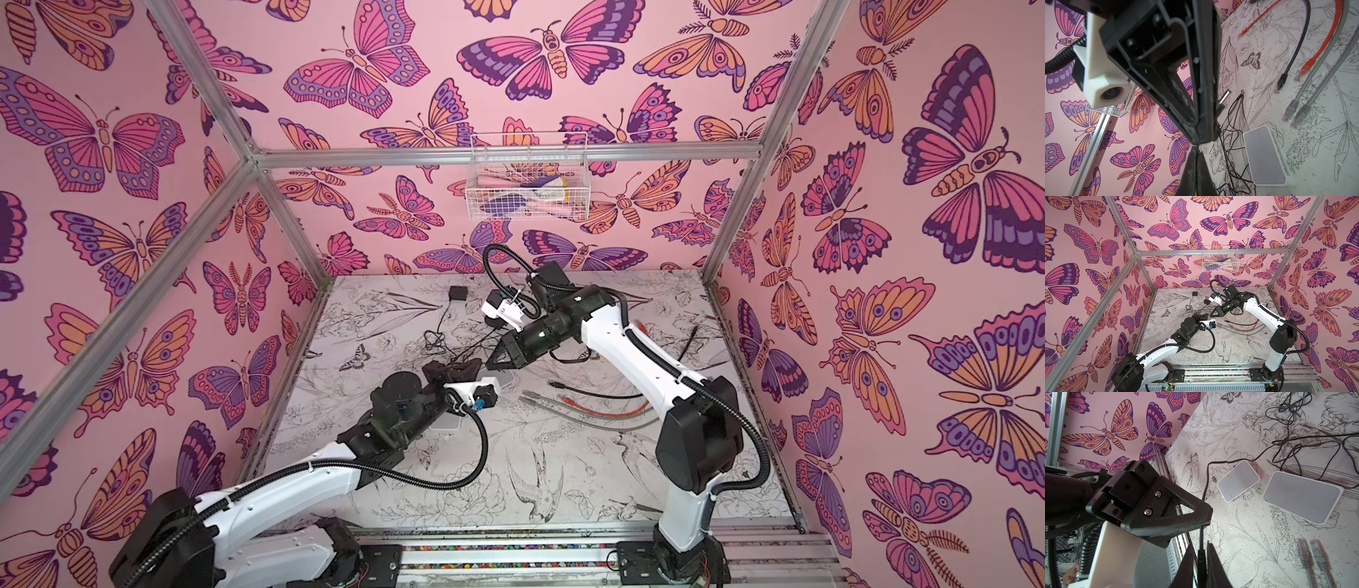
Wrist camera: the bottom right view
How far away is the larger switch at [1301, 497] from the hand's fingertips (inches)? About 9.0 inches straight-line.
